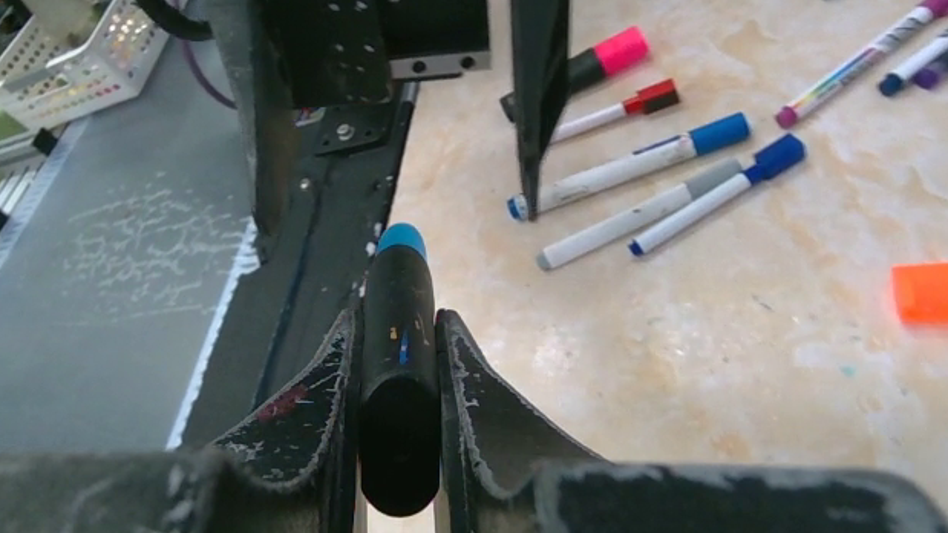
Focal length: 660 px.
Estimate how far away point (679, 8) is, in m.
0.463
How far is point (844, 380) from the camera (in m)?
0.283
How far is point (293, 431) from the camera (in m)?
0.082
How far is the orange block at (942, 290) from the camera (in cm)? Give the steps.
True size: about 2.5 cm
Opposite edges: (940, 264), (945, 323)
Apparent size = sqrt((945 - 940)^2 + (323 - 264)^2) = 59 px
Distance from the camera = focal length * true size / apparent size = 660 * 2.5 / 59 = 28.0 cm
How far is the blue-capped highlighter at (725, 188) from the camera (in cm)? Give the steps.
True size: about 10.4 cm
Opposite edges: (629, 248), (801, 142)
Apparent size = sqrt((801 - 629)^2 + (248 - 142)^2) = 202 px
Distance from the camera = focal length * true size / apparent size = 660 * 10.4 / 202 = 34.0 cm
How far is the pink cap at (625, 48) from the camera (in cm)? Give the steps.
True size: about 3.2 cm
Opposite edges: (599, 62), (643, 40)
Apparent size = sqrt((643 - 599)^2 + (62 - 40)^2) = 49 px
Distance from the camera = focal length * true size / apparent size = 660 * 3.2 / 49 = 43.1 cm
